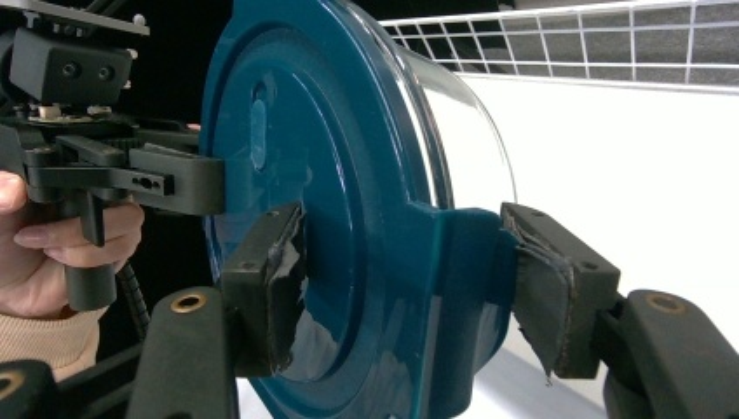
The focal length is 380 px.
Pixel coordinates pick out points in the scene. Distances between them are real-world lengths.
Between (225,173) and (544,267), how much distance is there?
0.488ft

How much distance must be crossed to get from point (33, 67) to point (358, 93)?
0.200 m

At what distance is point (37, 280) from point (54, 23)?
0.161 metres

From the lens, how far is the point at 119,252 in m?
0.230

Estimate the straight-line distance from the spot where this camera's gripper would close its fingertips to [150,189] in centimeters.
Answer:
12.0

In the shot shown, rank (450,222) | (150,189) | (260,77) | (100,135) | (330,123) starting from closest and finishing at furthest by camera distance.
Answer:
(450,222), (330,123), (260,77), (150,189), (100,135)

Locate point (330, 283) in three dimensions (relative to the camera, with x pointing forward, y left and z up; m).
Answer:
(0.092, 0.009, -0.018)

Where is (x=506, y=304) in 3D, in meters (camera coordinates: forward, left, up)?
(0.083, -0.030, -0.021)

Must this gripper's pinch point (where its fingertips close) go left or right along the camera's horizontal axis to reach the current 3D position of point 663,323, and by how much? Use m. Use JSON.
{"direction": "right", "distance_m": 0.036}

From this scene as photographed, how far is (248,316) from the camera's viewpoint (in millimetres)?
66

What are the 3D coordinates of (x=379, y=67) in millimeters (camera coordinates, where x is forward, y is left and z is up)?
(77, -2, 29)

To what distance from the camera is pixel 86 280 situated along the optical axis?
225 millimetres

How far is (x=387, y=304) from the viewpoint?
7.8cm

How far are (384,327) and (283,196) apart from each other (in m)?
0.054

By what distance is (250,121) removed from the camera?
0.450 feet

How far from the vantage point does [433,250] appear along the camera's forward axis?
6.6 centimetres

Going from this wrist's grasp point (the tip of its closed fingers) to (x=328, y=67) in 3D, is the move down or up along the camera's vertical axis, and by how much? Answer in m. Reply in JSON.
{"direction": "up", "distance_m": 0.040}

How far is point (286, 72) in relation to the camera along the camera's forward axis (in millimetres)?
103

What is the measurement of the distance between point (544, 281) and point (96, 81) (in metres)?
0.239

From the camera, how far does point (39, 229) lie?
205mm

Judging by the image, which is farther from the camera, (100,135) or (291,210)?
(100,135)

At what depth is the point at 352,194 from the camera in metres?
0.083

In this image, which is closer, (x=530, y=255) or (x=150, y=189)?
(x=530, y=255)

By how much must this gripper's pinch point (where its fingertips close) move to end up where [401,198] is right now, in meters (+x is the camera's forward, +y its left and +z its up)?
(-0.041, 0.003, 0.009)

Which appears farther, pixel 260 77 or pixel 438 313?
pixel 260 77

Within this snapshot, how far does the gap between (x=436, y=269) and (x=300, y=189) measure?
0.050m

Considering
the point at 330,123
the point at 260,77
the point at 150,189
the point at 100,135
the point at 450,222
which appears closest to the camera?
the point at 450,222
